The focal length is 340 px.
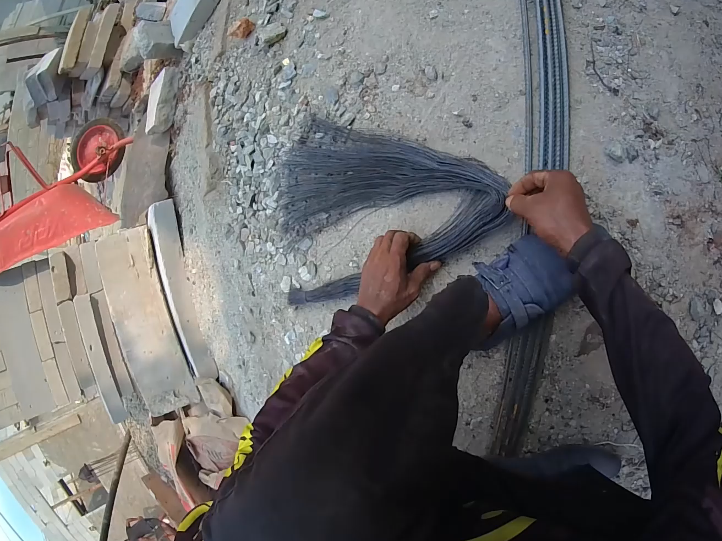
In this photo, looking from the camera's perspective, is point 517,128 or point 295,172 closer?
point 517,128

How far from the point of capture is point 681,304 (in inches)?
13.06

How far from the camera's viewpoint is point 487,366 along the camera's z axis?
0.526 m

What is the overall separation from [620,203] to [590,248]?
17.7 cm

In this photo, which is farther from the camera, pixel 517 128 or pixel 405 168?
pixel 405 168

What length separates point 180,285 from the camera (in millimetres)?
937

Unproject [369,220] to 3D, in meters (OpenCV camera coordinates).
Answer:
(0.014, -0.083, 0.565)

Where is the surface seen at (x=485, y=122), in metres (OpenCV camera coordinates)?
(0.171, -0.218, 0.431)

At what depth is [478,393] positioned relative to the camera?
1.792ft

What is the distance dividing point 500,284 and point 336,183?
330 mm

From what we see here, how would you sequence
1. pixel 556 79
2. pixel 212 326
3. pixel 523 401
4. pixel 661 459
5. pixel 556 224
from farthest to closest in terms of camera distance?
pixel 212 326 > pixel 523 401 > pixel 556 79 > pixel 556 224 > pixel 661 459

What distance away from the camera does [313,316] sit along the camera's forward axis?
2.303 feet

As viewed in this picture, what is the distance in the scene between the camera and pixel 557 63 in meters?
0.344

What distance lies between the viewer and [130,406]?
237.9 centimetres

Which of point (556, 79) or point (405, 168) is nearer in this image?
point (556, 79)

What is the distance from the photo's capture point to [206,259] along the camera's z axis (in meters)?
0.862

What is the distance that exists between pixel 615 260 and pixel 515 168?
216mm

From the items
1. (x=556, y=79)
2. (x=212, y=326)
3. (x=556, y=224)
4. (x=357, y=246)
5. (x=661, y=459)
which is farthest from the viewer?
(x=212, y=326)

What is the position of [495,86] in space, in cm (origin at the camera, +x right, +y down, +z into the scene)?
(18.2, -26.9, 40.6)

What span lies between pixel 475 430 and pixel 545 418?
139 mm

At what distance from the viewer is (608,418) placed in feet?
1.405

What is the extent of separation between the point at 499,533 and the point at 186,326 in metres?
1.010

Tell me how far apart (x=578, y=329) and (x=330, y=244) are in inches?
17.98
